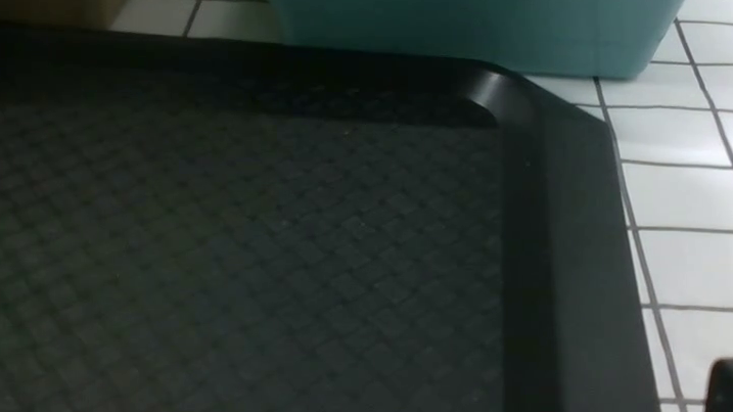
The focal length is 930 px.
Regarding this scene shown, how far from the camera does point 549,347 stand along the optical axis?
266 mm

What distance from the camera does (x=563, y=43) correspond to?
38.5 cm

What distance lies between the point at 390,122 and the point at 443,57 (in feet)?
0.127

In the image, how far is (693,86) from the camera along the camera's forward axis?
15.69 inches

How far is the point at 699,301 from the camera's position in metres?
0.301

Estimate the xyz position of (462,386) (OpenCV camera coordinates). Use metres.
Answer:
(0.029, 0.054, 0.275)

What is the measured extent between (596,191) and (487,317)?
0.060 m

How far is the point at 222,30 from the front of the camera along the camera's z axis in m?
0.438

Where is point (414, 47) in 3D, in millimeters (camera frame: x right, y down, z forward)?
(21, -69, 404)

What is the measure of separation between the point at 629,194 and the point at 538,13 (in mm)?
86

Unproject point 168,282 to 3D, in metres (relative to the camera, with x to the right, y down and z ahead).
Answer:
(-0.064, 0.025, 0.310)

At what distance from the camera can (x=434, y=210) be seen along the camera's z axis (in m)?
0.336

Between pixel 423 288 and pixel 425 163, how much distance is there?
68 mm

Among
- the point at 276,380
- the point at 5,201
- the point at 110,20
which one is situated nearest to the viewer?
the point at 276,380

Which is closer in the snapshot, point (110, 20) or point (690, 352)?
point (690, 352)

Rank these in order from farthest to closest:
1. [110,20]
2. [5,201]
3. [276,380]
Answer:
[110,20]
[5,201]
[276,380]

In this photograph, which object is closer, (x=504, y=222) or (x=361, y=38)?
(x=504, y=222)

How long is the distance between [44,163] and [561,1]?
0.684 feet

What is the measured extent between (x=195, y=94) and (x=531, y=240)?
0.162m

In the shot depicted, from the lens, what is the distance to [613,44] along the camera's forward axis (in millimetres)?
382

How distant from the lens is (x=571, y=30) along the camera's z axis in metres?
0.378

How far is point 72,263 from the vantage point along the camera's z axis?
0.317 meters
